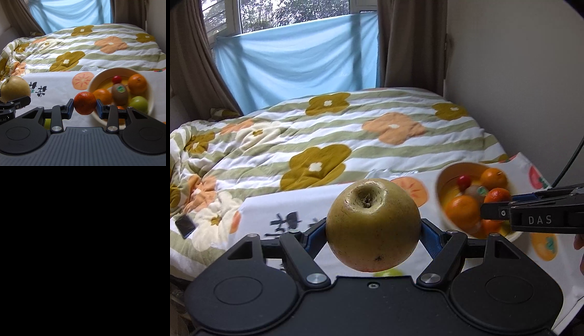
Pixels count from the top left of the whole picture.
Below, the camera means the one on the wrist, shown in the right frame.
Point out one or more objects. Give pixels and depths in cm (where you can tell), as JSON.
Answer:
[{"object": "dark phone", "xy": [186, 226]}, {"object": "flowered quilt", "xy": [325, 134], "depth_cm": 85.0}, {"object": "bowl", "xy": [442, 178], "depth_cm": 35.9}, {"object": "yellow-brown pear", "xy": [373, 225], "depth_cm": 10.9}]

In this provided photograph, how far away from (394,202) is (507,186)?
1.145 feet

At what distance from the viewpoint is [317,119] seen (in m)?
0.968

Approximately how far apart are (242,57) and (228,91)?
297 mm

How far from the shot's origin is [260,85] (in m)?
1.218

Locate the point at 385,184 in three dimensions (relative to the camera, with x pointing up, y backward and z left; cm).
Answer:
(-0.3, -12.6, -0.7)

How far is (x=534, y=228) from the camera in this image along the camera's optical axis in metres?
0.103

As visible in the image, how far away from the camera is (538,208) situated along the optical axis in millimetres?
100

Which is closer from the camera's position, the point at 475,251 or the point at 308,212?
the point at 475,251

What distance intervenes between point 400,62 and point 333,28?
1.895 ft

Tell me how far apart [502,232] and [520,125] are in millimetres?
821

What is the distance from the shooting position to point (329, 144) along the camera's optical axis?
2.586ft

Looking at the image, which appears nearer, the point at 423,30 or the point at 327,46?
the point at 423,30

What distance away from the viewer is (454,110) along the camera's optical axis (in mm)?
994

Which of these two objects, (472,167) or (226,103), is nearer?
(472,167)

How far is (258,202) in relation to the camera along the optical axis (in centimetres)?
35.2

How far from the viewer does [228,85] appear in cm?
110.3

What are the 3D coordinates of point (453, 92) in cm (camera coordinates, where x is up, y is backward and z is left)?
(66.3, -127.7, -60.2)
